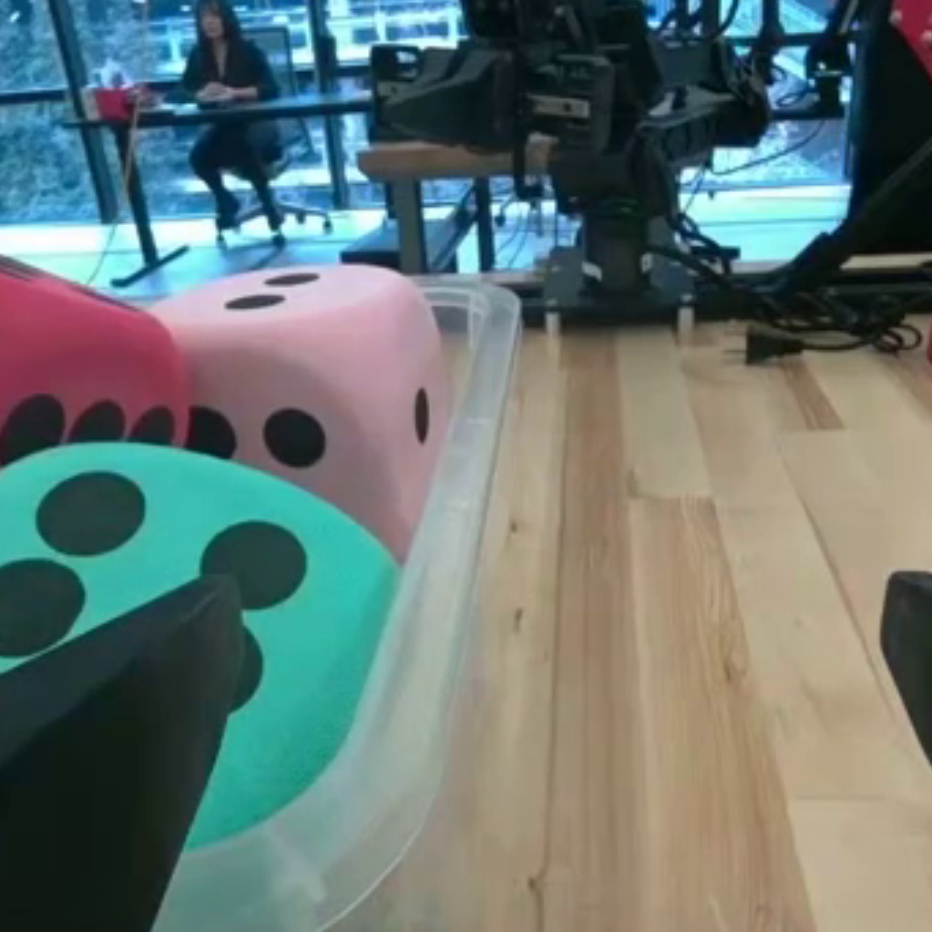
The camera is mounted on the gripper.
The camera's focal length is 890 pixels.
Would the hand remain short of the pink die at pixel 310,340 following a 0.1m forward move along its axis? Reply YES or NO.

YES.

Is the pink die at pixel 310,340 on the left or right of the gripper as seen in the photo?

Should be left.

